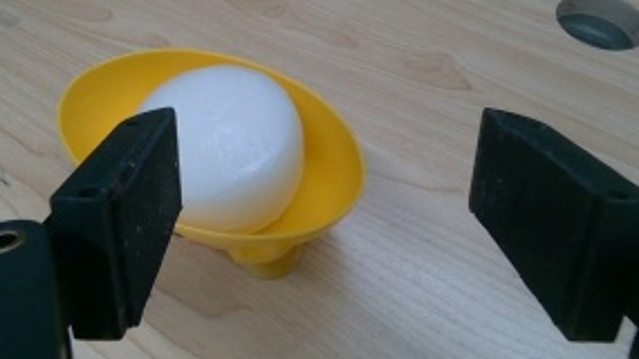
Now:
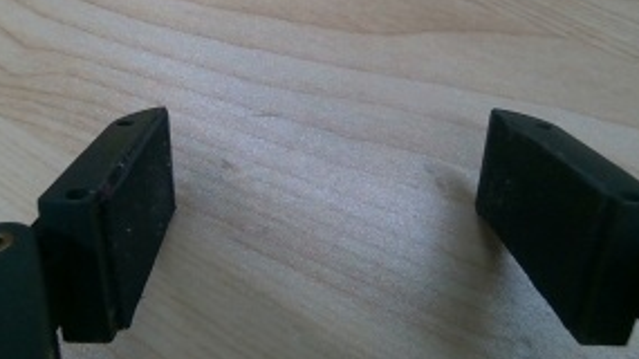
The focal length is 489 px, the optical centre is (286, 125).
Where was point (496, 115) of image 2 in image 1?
on the gripper
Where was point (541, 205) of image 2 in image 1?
on the gripper
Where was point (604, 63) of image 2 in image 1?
out of view
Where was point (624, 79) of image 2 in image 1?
out of view
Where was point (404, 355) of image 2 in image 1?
out of view
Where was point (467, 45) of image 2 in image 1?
out of view
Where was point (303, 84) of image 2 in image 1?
out of view
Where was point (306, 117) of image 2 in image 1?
out of view
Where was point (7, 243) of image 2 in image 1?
on the gripper
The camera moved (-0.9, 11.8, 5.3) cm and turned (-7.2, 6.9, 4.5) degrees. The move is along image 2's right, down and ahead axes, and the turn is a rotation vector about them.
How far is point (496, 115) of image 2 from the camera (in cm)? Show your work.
In image 1: it moves with the camera, so can't triangulate
Estimated depth ≈ 8.7 cm
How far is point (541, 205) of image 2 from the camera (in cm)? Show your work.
In image 1: it moves with the camera, so can't triangulate
Estimated depth ≈ 7.5 cm
